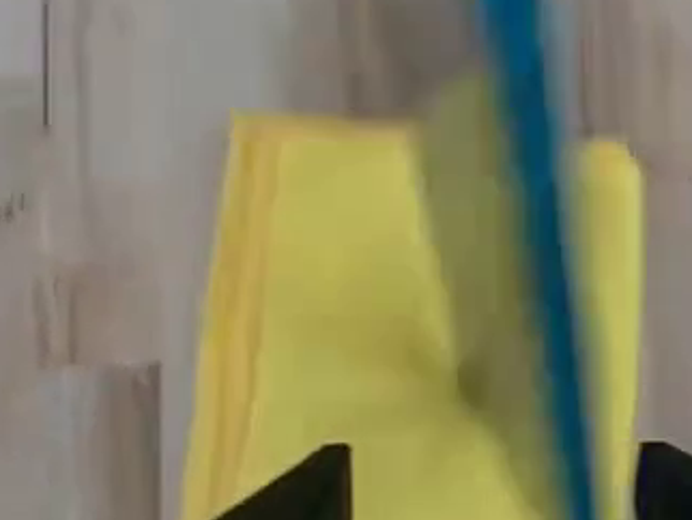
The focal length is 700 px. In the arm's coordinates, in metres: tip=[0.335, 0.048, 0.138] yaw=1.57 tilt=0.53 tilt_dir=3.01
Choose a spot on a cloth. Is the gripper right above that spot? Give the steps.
Cloth: at (344, 379)
Spot straight below the gripper: (436, 480)
Gap right in the picture: about -0.032 m
Gap up in the picture: about 0.035 m
Picture right, in the arm's axes = (cos(yaw), sin(yaw)) = (cos(1.57), sin(1.57)) = (0.001, 1.000)
Picture up, in the arm's axes = (-sin(yaw), cos(yaw)) = (-1.000, 0.001)
Move = gap right * picture right + gap up * picture up = -0.032 * (0.001, 1.000) + 0.035 * (-1.000, 0.001) = (-0.035, -0.032) m
Target = tip + move = (0.335, 0.048) + (-0.035, -0.032) = (0.300, 0.016) m
Length of the move = sqrt((-0.035)^2 + (-0.032)^2) = 0.047 m
Lined up (within 0.02 m)? 0.047 >= 0.02, so no
